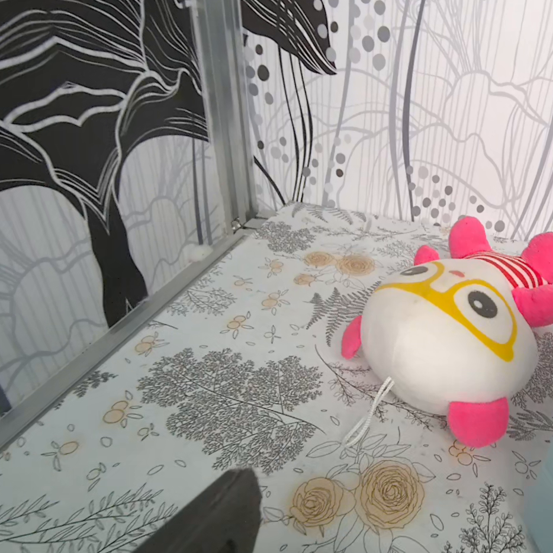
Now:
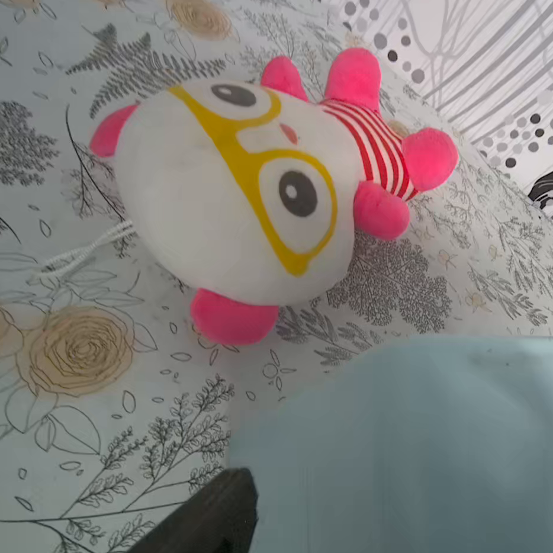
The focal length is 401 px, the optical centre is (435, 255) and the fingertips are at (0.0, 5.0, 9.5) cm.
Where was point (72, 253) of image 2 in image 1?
[356, 428]
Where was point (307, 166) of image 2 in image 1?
[478, 286]
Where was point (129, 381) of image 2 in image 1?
[429, 506]
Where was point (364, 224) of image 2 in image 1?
[530, 317]
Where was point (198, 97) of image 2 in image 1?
[399, 281]
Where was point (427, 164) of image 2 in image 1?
[549, 258]
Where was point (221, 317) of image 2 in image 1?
[472, 421]
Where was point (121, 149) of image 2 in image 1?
[366, 335]
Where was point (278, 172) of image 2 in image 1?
[464, 296]
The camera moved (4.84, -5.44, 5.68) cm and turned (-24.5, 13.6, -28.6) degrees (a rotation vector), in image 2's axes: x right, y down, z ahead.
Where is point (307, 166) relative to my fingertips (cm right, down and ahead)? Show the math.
In image 1: (478, 286)
Lens distortion: small
With the camera's turn undone = (478, 286) rotated by (24.5, -13.6, 28.6) degrees = (408, 109)
Shift in x = 408 − 307 = 101 px
Pixels from centre = 408 − 435 = -27 px
Depth = (focal length × move right − pixels from centre × move ahead) ÷ shift = (401 × 4.84 − (-27) × 5.68) ÷ 101 = (1940.84 − (-153.36)) ÷ 101 = 2094.2 ÷ 101 = 20.7 cm
Right of the camera ≈ -6.6 cm
Down from the camera ≈ -4.4 cm
From the fingertips = (right, down, depth) − fingertips = (-6.6, -4.4, 20.7) − (0.0, 5.0, 9.5) = (-6.6, -9.4, 11.2) cm
Between the fingers? no
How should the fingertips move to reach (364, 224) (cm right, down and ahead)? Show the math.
In image 1: (530, 317)
Lens distortion: small
With the camera's turn undone = (530, 317) rotated by (24.5, -13.6, 28.6) degrees = (438, 164)
Shift in x = 438 − 364 = 74 px
Pixels from centre = 438 − 435 = 3 px
Depth = (focal length × move right − pixels from centre × move ahead) ÷ shift = (401 × 4.84 − 3 × 5.68) ÷ 74 = (1940.84 − 17.04) ÷ 74 = 1923.8 ÷ 74 = 26.0 cm
Right of the camera = (x − centre x) × depth ÷ focal length = (364 − 435) × 26.0 ÷ 401 = -4.6 cm
Down from the camera = (y − centre y) × depth ÷ focal length = (224 − 255) × 26.0 ÷ 401 = -2.0 cm
From the fingertips = (right, down, depth) − fingertips = (-4.6, -2.0, 26.0) − (0.0, 5.0, 9.5) = (-4.6, -7.0, 16.5) cm
Between the fingers? no
